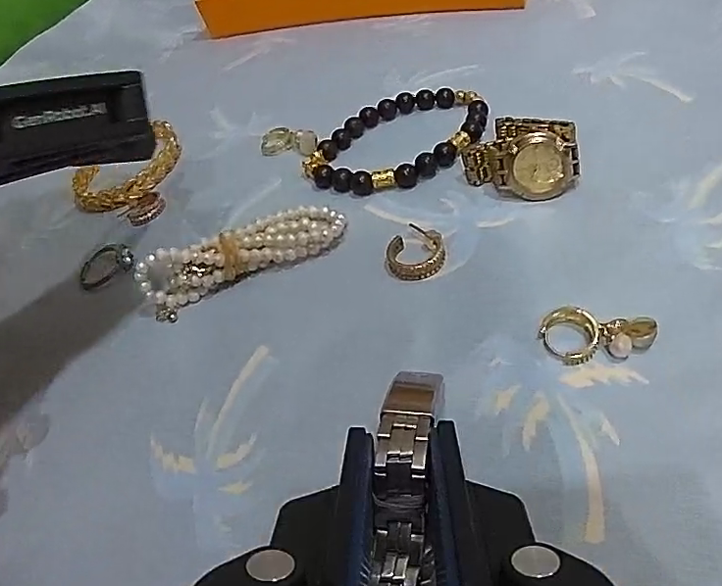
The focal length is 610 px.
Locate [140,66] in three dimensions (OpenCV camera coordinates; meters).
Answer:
(-0.151, -0.153, 0.375)

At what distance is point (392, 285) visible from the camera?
0.177 metres

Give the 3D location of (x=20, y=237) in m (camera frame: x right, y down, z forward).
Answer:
(-0.166, -0.027, 0.262)

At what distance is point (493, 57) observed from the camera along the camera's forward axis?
0.259 m

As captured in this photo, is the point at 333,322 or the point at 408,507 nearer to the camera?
the point at 408,507

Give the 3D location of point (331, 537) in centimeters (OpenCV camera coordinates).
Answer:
(-0.5, 3.7, 8.7)

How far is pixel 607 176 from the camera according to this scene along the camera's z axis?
18.6 cm

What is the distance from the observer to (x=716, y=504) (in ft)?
0.356

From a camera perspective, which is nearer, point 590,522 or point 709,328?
point 590,522

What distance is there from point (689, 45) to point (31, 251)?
1.031 feet

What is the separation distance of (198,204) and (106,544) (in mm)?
137

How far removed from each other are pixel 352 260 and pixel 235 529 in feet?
0.294

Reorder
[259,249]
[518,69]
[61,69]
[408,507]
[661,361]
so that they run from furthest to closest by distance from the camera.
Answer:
[61,69]
[518,69]
[259,249]
[661,361]
[408,507]

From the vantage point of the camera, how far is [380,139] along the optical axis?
232 millimetres

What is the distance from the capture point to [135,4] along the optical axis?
454 millimetres

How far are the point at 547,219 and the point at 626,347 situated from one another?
55 mm

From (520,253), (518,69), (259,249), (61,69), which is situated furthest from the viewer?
(61,69)

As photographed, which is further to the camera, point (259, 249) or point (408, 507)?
point (259, 249)

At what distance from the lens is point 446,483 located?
9.9cm

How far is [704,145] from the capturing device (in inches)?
7.27

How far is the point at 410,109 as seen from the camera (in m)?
0.239

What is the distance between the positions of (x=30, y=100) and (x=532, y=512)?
160 mm

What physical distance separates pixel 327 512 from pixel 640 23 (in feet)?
0.890
